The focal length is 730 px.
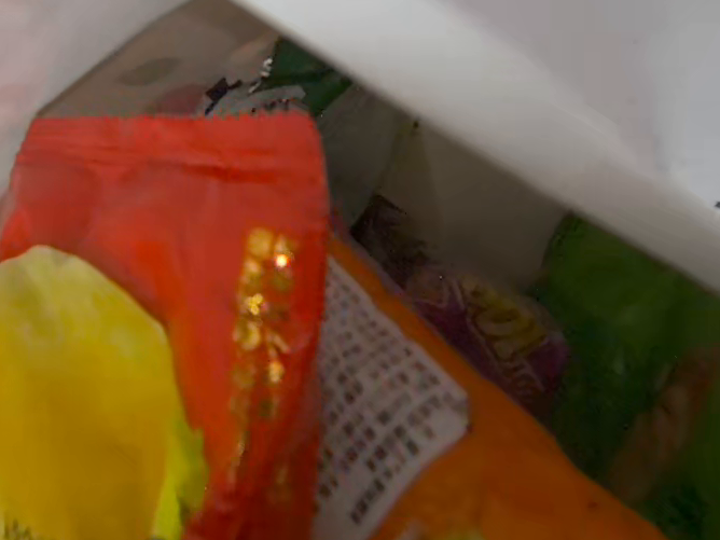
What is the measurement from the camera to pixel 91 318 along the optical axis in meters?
0.099

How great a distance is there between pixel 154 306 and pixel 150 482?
0.068 ft

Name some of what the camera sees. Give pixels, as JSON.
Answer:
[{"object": "red sachet", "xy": [168, 222]}]

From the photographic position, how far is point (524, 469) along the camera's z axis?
4.08 inches

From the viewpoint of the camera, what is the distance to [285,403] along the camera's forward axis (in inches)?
3.57

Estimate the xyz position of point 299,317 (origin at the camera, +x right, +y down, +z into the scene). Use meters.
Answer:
(-0.008, 0.005, 0.090)

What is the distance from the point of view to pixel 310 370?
0.093 meters

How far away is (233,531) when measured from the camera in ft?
0.291

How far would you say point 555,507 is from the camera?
0.101 metres

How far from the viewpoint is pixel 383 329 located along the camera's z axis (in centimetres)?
11.5

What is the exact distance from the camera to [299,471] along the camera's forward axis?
0.099 metres

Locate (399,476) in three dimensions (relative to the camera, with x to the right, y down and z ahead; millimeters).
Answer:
(4, 25, 104)
